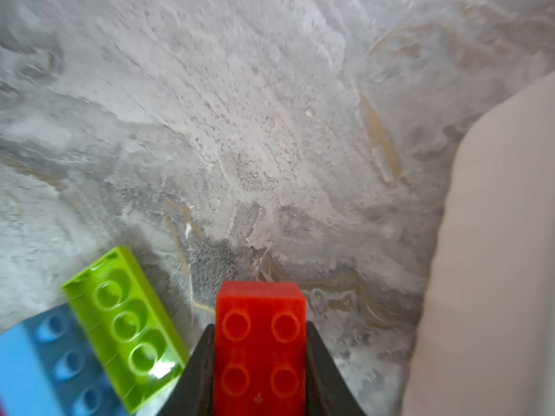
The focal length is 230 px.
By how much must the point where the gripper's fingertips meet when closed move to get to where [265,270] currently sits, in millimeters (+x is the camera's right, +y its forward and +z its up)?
(4, 28, 18)

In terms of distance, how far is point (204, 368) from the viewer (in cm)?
7.0

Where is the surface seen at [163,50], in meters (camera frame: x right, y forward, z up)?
(-0.065, 0.125, 0.084)

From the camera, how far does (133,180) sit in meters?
0.119

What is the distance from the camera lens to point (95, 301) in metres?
0.102

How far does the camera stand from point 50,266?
0.370ft

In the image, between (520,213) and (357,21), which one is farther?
(357,21)

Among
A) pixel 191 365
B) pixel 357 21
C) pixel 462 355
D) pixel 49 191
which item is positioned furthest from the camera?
pixel 357 21

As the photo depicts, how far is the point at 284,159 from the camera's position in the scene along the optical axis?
127 millimetres

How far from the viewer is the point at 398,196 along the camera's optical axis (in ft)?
0.433

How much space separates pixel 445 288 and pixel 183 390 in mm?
111

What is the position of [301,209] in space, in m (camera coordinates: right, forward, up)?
(0.012, 0.127, -0.001)

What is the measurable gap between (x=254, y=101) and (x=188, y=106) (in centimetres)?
3.6

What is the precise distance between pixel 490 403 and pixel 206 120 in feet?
0.493

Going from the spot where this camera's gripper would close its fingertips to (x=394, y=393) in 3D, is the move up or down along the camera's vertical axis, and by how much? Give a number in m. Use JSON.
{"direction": "down", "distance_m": 0.039}

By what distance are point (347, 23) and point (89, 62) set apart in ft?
0.486

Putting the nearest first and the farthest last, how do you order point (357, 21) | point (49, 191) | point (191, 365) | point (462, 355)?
1. point (191, 365)
2. point (462, 355)
3. point (49, 191)
4. point (357, 21)

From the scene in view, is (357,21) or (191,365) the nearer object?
(191,365)

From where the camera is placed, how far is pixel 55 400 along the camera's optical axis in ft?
0.276

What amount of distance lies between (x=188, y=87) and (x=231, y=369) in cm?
12.8

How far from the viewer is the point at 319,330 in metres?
0.124

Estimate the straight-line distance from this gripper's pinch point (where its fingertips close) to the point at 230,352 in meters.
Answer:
0.019

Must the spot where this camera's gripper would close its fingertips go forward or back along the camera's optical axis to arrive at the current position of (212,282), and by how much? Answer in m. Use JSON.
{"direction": "forward", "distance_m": 0.025}

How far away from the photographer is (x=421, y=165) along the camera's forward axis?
0.134 meters

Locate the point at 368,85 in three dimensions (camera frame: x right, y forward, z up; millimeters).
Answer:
(50, 134, 64)

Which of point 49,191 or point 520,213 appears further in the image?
point 49,191

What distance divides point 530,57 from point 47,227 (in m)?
0.280
